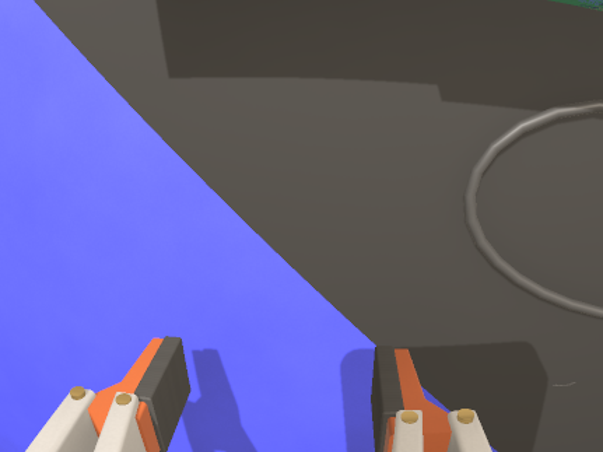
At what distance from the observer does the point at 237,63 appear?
0.447ft

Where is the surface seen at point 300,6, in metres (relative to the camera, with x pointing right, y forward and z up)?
(-0.001, 0.128, 0.065)

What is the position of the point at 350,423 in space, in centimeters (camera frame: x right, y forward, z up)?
(2.0, 19.1, -8.6)

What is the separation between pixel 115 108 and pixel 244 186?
0.171 feet

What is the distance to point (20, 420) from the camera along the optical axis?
0.726 feet

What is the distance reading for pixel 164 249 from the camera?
0.165m

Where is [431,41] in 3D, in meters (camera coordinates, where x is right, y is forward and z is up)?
(0.038, 0.128, 0.055)

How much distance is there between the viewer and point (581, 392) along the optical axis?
0.174m

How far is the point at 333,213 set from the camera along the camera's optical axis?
0.500ft

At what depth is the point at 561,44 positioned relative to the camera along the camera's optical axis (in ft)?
0.401

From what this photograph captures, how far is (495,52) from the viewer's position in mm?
126

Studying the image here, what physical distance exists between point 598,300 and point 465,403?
70 mm

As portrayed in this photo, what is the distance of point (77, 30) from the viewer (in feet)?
0.445

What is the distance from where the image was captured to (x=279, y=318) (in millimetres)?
172

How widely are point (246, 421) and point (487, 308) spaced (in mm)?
115
